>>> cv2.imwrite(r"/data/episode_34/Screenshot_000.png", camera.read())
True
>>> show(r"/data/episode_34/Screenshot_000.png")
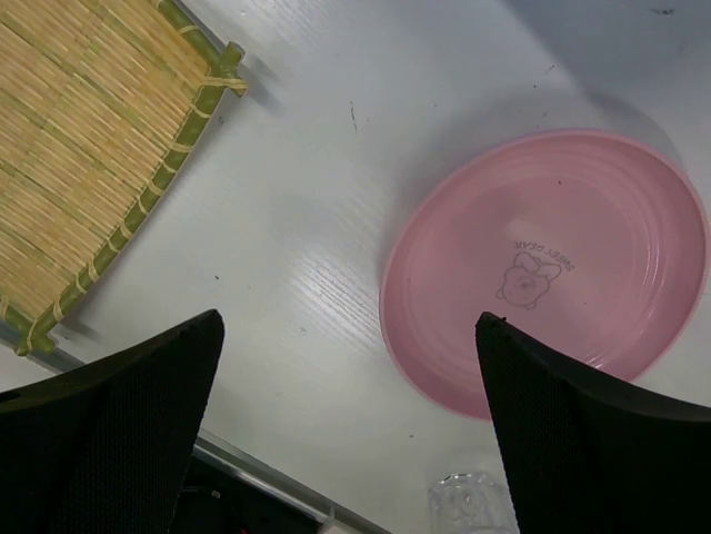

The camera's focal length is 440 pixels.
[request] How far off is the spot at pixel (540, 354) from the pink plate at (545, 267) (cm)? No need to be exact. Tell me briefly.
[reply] Estimated: 19 centimeters.
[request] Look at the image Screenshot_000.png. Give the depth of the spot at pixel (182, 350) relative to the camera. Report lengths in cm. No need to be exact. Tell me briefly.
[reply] 12 centimeters or so.
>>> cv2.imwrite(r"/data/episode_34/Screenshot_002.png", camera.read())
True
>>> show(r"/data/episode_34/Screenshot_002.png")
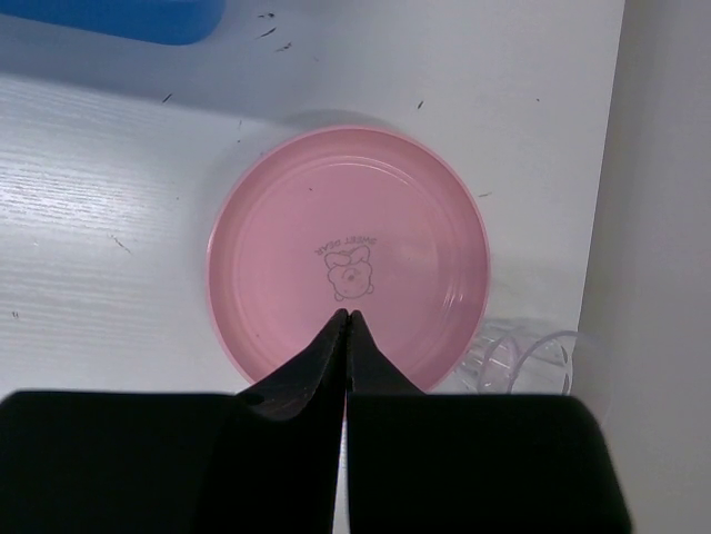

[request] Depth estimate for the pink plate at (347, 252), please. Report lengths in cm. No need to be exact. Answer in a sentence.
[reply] It's about 31 centimeters away.
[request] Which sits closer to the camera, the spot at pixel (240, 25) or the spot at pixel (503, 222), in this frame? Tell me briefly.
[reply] Looks like the spot at pixel (240, 25).
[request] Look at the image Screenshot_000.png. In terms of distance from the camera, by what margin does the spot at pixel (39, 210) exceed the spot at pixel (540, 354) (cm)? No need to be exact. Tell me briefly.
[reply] Roughly 14 centimeters.
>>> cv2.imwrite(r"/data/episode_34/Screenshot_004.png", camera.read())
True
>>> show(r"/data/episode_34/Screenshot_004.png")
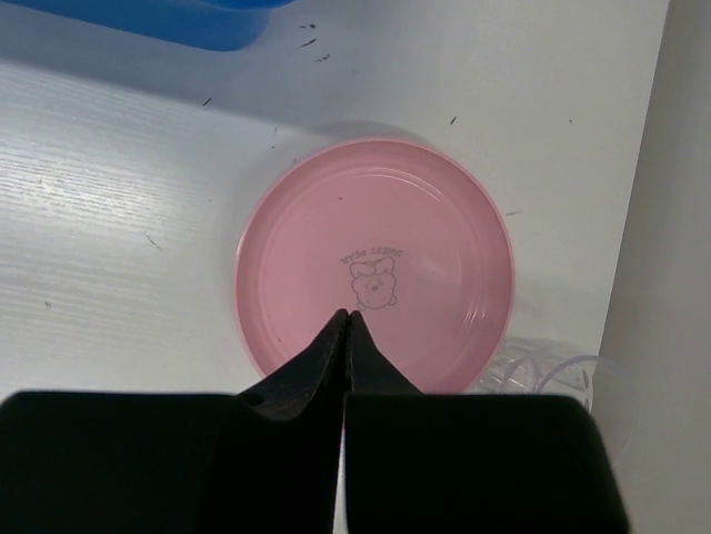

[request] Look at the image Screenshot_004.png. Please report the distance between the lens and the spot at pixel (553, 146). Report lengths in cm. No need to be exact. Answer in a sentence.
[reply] The camera is 35 centimeters from the spot at pixel (553, 146).
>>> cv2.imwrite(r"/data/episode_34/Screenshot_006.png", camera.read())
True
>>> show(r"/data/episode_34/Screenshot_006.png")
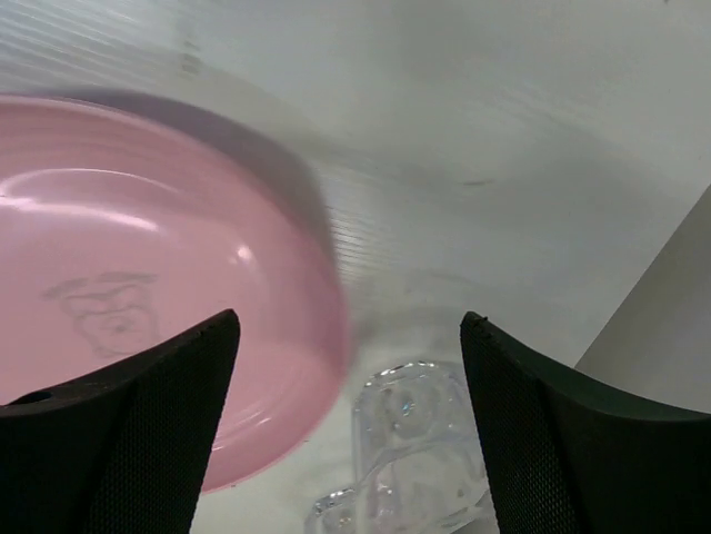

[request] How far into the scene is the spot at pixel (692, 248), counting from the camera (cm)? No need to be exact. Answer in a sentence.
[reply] It's about 22 centimeters away.
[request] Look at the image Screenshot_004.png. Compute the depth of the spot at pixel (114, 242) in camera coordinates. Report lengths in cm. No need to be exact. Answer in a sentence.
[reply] It's about 27 centimeters away.
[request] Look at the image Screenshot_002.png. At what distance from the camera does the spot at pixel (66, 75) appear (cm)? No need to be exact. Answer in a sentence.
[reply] That's 26 centimeters.
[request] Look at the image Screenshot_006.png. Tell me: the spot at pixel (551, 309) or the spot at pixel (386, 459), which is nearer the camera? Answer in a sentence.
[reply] Pretty sure it's the spot at pixel (551, 309).
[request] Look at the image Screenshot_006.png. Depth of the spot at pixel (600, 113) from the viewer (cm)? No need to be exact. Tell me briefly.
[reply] 17 centimeters.
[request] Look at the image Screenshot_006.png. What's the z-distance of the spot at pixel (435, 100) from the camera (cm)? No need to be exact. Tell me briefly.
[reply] Approximately 16 centimeters.
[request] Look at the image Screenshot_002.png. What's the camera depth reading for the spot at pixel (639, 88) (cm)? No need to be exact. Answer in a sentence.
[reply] That's 38 centimeters.
